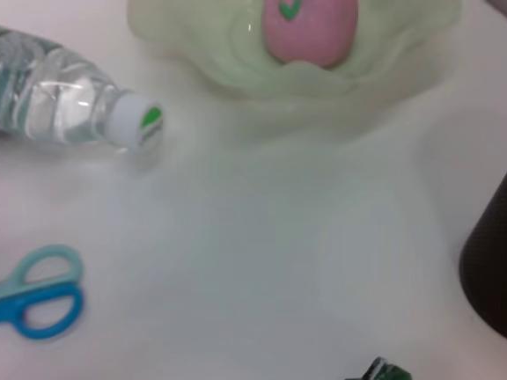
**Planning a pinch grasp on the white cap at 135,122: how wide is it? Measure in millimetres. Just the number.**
31

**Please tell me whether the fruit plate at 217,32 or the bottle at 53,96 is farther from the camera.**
fruit plate

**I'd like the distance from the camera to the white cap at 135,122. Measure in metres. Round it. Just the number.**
0.29

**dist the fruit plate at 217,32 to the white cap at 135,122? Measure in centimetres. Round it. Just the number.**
13

